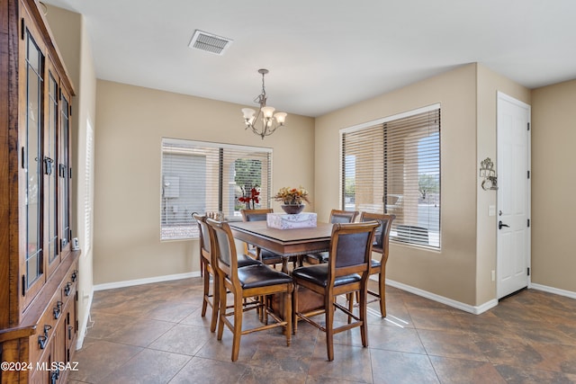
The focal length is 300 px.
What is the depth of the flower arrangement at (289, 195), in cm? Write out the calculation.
Edges: (273, 197), (308, 197)
Physical span ≈ 37.4 cm
Apparent span = 308 − 273 = 35 px
Depth = focal length × physical span / apparent span = 300 × 37.4 / 35 = 320.6 cm
